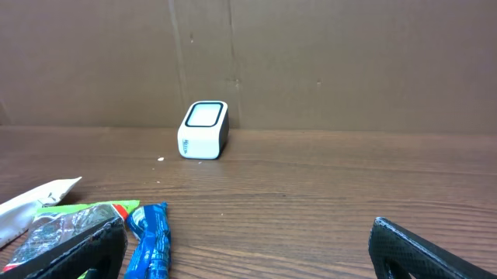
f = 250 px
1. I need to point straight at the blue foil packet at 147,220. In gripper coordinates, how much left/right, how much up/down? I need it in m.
0.121 meters to the left; 0.147 meters down
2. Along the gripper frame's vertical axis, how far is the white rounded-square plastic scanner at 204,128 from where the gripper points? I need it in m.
0.126 meters down
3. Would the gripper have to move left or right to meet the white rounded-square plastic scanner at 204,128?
Left
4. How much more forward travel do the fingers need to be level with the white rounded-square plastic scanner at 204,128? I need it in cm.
41.0 centimeters
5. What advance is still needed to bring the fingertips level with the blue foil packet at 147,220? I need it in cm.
16.4 centimeters
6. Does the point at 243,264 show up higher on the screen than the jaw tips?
No
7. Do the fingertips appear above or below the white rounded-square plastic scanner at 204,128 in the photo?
Below
